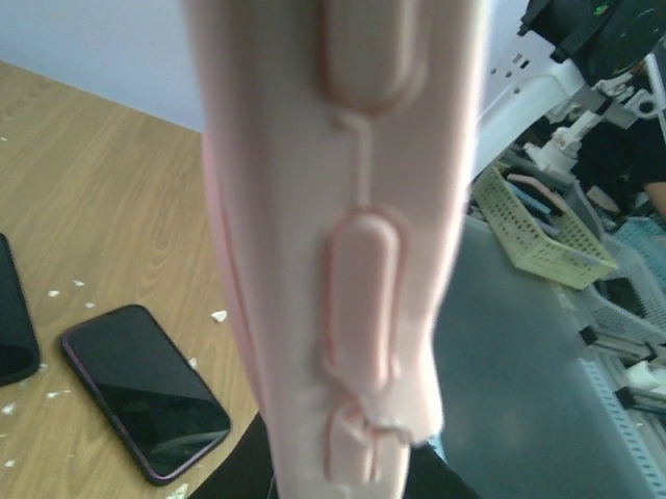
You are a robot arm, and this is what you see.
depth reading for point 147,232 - 45.4 cm
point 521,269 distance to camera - 79.8 cm
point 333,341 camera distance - 5.2 cm
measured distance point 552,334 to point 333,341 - 74.9 cm
